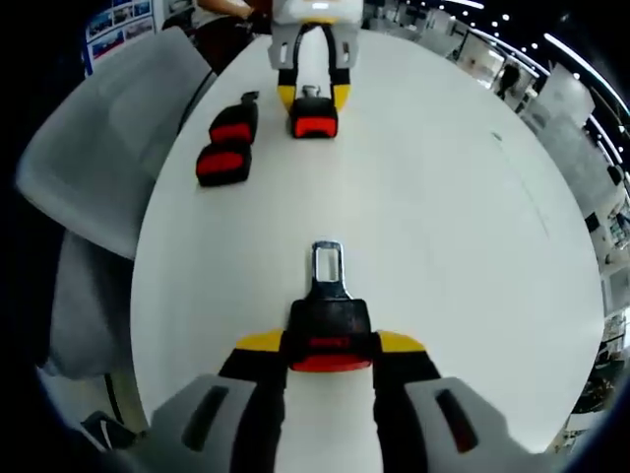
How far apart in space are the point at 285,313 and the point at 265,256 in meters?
0.046

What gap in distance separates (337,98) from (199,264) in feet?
0.759

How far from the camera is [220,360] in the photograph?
120 mm

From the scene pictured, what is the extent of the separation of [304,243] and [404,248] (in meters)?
0.083

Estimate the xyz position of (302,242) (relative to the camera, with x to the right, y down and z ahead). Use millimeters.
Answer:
(-15, 1, 162)

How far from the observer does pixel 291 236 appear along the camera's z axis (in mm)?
164

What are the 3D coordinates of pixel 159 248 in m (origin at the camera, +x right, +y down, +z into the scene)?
(-0.150, 0.007, 0.150)

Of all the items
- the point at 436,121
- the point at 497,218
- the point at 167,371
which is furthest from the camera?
the point at 436,121

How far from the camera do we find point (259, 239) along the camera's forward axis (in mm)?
161

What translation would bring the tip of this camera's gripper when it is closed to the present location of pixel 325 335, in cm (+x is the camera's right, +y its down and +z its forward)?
(-0.2, -0.8, -1.5)

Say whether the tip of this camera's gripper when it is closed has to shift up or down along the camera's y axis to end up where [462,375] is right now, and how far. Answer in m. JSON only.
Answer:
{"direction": "down", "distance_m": 0.054}

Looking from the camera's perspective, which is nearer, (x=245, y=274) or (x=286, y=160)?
(x=245, y=274)

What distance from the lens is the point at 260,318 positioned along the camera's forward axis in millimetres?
136

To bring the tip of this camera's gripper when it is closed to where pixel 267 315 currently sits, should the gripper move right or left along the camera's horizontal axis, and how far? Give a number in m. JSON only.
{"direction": "left", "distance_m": 0.043}

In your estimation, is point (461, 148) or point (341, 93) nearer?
point (341, 93)

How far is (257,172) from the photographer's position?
0.625 ft

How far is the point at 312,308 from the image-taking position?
0.402ft

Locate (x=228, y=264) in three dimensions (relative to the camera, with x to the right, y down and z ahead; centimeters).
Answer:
(-7.2, 1.8, 15.0)

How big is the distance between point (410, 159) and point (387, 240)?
119mm

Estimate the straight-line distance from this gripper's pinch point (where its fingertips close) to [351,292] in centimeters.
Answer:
3.8

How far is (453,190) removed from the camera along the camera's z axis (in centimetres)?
20.2

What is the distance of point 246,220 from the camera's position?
0.550 feet

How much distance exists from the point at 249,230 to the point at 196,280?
0.061 m

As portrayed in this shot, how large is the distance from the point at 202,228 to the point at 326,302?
12.4 centimetres

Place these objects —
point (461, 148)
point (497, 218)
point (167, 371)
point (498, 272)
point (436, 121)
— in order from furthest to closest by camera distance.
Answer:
point (436, 121), point (461, 148), point (497, 218), point (498, 272), point (167, 371)

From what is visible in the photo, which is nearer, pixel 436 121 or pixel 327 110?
pixel 327 110

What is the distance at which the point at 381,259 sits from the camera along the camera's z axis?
0.527 feet
